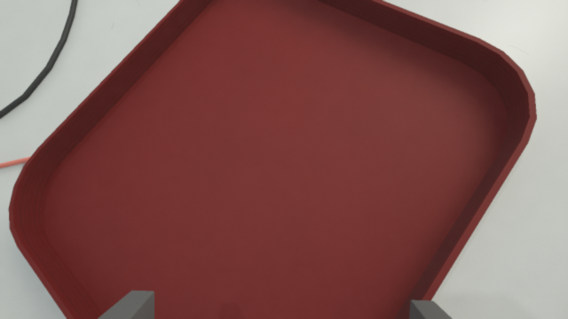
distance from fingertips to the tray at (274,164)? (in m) roughly 0.085 metres
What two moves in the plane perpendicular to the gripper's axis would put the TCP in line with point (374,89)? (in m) 0.057 metres to the right, then 0.098 metres up
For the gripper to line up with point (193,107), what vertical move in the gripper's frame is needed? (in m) 0.089 metres up
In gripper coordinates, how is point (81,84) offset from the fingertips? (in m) 0.166 metres to the left, then 0.112 metres up, then 0.123 metres forward
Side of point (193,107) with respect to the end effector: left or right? left
